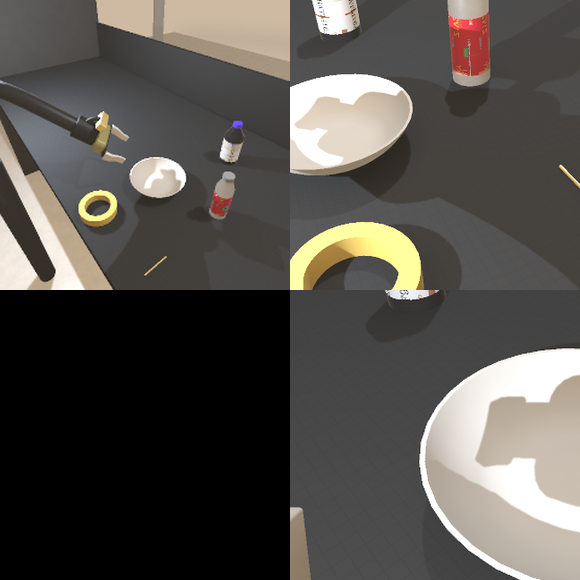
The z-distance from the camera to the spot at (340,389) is 35.3cm.
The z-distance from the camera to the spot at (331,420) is 32.6cm.
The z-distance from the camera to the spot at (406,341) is 39.3cm.
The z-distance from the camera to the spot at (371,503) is 26.0cm.
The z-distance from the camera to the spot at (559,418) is 27.7cm.
